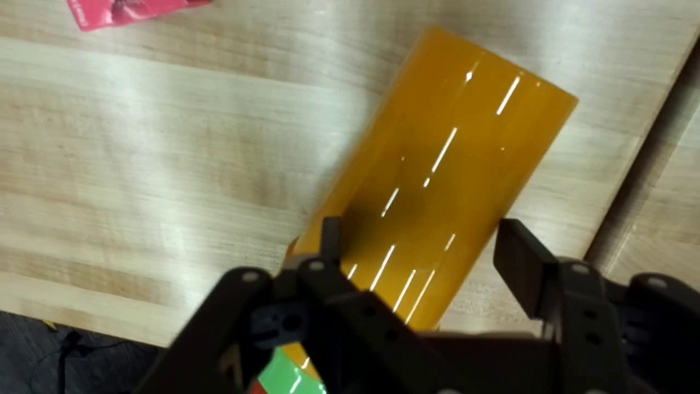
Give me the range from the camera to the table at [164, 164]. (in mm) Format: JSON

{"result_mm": 252}

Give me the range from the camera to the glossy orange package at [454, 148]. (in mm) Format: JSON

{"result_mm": 148}

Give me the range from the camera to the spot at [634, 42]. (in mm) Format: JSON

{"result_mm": 178}

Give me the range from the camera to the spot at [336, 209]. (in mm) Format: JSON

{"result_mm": 167}

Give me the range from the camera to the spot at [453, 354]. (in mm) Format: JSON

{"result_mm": 89}

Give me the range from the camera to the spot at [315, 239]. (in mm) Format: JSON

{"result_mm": 169}

